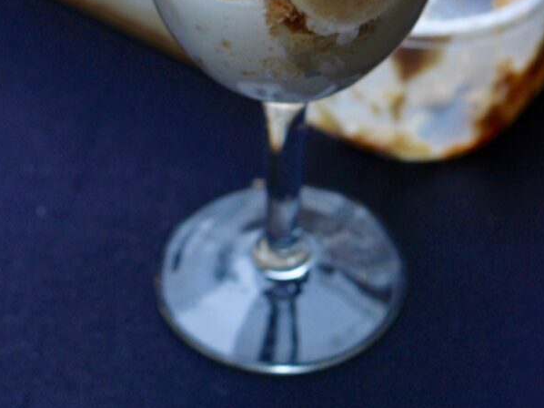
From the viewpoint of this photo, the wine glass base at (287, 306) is 18.4 in away.
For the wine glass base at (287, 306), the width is 2.6 in.
